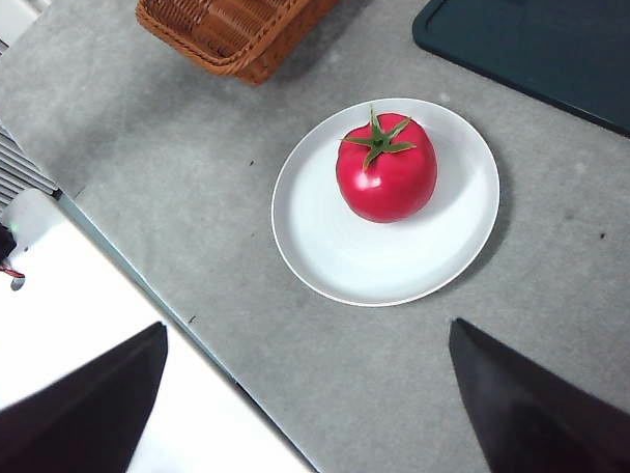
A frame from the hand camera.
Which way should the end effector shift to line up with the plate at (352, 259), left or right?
Right
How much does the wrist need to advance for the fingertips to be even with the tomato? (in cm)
23 centimetres
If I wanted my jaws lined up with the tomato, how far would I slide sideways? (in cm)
Right 6 centimetres
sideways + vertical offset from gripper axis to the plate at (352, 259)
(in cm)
Right 4 centimetres, down 9 centimetres
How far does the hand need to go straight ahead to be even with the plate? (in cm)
24 centimetres
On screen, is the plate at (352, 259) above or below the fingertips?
Above
